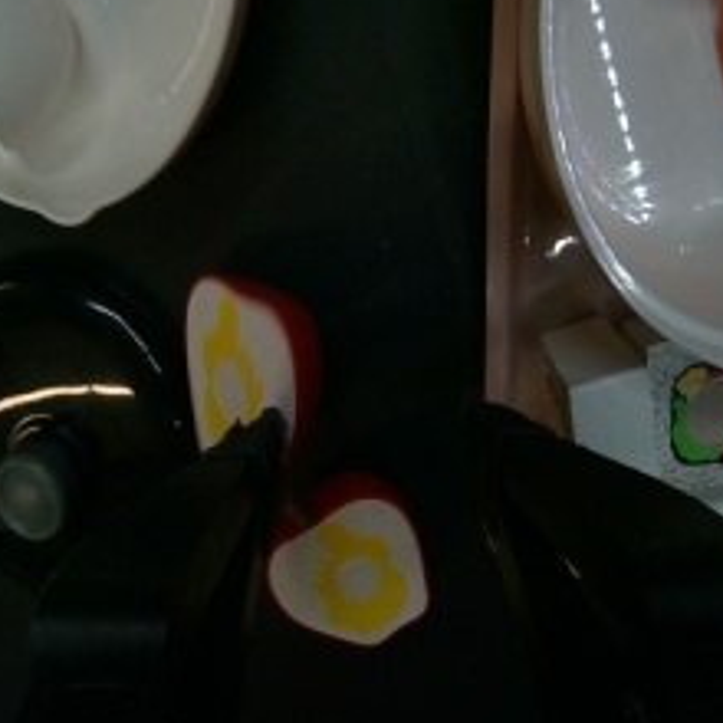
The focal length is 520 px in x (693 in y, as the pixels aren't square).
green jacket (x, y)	no green jacket in this image
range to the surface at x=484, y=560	20 cm
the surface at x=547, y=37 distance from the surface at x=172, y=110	11 cm
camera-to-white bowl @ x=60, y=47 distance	15 cm
